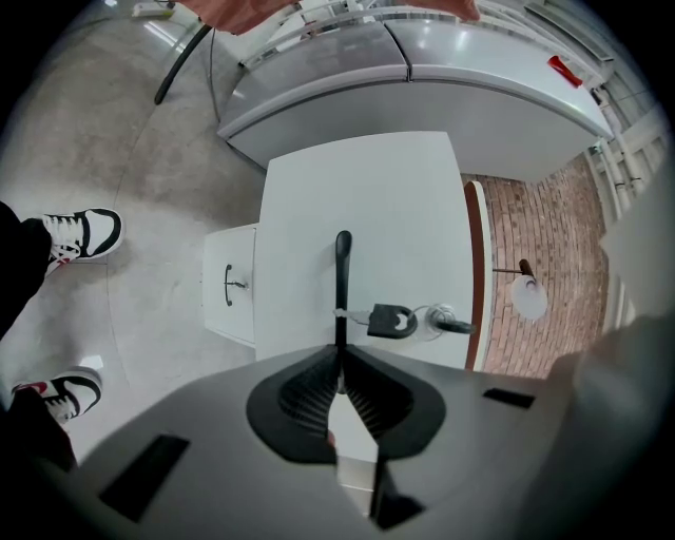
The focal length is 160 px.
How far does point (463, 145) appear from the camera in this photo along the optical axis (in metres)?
0.42

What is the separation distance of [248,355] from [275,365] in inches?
29.43

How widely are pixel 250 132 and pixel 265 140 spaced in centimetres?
6.7

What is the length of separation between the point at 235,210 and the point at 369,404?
0.73m

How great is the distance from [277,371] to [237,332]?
1.362 feet

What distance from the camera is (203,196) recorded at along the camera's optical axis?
16.55 inches

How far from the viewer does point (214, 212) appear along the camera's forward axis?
475mm

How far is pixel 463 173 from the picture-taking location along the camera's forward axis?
65.2cm

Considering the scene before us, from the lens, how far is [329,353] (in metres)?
0.09

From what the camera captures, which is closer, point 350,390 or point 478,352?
point 350,390

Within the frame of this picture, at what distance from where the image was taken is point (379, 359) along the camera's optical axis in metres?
0.08

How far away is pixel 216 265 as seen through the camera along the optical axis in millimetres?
414

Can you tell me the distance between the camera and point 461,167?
1.839 feet

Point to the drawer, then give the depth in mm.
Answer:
(229,297), 389 mm

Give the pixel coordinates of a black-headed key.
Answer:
(392,320)

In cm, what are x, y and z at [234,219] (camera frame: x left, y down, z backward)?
(42.6, -20.3, -56.5)

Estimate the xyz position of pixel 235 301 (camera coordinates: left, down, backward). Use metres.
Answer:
(0.279, 0.085, -0.380)

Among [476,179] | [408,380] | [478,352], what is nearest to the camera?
[408,380]

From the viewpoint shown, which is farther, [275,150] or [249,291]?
[275,150]
